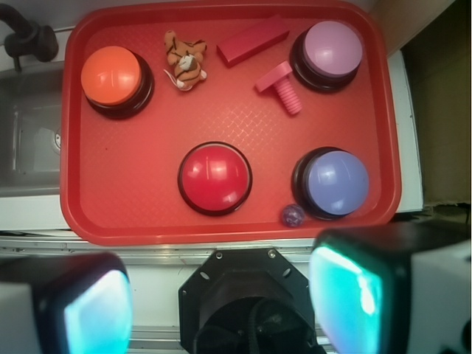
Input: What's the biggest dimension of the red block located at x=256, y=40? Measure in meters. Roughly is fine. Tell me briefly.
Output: Judging from the image, the red block located at x=256, y=40 is about 0.09 meters long.
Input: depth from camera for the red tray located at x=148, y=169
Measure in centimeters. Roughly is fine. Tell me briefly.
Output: The estimated depth of the red tray located at x=148, y=169 from the camera is 30 centimeters.
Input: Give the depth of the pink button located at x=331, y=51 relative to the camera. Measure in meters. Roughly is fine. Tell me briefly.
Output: From the lens, the pink button located at x=331, y=51 is about 0.27 meters away.
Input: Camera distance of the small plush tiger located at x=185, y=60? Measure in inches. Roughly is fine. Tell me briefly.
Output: Looking through the camera, the small plush tiger located at x=185, y=60 is about 11 inches away.
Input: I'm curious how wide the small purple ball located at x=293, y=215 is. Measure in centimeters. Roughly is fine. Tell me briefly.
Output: The small purple ball located at x=293, y=215 has a width of 3 centimeters.
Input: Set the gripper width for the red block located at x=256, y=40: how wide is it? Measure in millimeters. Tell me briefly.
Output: The estimated width of the red block located at x=256, y=40 is 33 millimeters.
